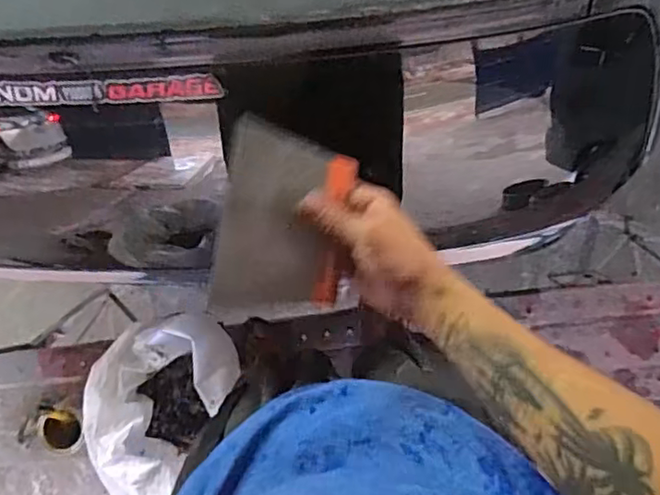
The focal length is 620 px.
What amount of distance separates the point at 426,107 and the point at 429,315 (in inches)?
51.95

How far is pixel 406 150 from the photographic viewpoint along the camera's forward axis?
1838 millimetres

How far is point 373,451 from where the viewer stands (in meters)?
0.499

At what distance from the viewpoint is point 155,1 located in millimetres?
587

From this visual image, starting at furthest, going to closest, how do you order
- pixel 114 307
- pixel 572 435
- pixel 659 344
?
pixel 114 307, pixel 659 344, pixel 572 435

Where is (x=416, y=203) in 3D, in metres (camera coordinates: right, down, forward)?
(0.261, -0.137, 1.912)

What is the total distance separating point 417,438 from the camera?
0.495 metres

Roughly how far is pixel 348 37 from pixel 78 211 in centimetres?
206.5

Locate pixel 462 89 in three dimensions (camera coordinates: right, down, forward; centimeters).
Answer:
(33.4, -40.7, 159.4)

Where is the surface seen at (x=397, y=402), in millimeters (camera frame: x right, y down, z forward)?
(56, 130, 536)

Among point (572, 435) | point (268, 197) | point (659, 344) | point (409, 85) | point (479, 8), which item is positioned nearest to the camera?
point (572, 435)

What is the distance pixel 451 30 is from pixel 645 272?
5.534 ft

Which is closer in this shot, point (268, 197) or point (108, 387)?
point (268, 197)

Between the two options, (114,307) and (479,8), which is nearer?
(479,8)

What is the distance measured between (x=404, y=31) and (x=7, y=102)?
1.428 ft

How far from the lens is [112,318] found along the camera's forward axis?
6.779 feet

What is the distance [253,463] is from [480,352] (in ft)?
0.755

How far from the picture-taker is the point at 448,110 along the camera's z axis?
65.32 inches

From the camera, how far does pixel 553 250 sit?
2323 millimetres

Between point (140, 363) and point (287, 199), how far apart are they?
2.765 feet

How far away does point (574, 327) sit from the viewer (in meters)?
1.397

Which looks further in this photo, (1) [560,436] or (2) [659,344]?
(2) [659,344]

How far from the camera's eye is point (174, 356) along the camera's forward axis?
1206 mm
